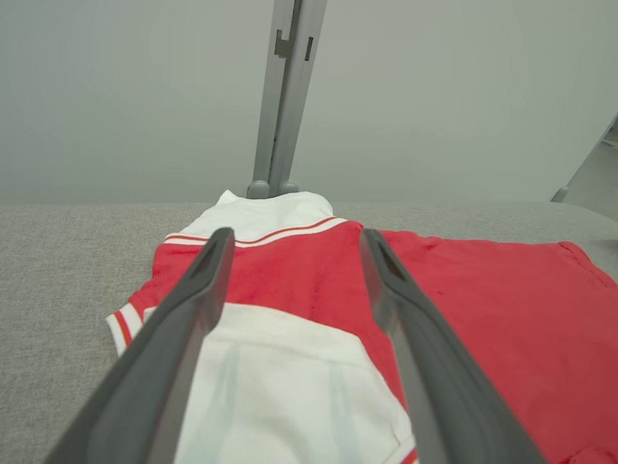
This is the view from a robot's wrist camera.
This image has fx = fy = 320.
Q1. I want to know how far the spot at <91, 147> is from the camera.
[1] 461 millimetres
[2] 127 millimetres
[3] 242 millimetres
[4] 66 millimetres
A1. 1

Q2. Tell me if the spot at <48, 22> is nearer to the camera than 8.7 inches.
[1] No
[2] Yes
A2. 1

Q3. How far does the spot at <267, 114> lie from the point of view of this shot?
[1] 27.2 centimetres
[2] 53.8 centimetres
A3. 2

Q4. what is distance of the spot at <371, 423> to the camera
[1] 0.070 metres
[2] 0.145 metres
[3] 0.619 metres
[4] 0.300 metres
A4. 2

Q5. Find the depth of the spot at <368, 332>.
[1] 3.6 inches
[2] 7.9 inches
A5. 2

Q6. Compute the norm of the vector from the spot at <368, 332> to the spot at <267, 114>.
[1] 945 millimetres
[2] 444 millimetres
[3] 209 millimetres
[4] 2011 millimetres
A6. 2

